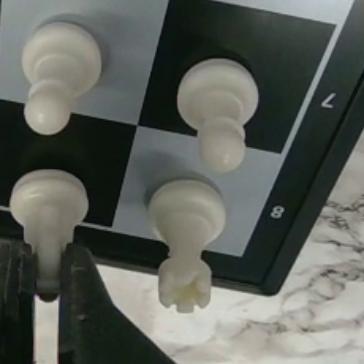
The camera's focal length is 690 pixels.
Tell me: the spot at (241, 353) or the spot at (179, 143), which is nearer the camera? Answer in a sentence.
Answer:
Checking the spot at (241, 353) against the spot at (179, 143), the one with less depth is the spot at (179, 143).
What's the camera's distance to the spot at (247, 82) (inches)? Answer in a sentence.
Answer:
In this image, the depth of the spot at (247, 82) is roughly 5.4 inches.
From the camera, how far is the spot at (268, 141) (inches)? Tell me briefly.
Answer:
The depth of the spot at (268, 141) is 5.9 inches.
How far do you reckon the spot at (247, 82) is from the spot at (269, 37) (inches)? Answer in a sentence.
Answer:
The spot at (269, 37) lies at a distance from the spot at (247, 82) of about 0.4 inches.
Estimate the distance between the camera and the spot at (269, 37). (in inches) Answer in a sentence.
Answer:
Relative to the camera, the spot at (269, 37) sits at a depth of 5.3 inches.
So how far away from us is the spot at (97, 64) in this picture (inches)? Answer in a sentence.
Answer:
From where the picture was taken, the spot at (97, 64) is about 5.3 inches away.
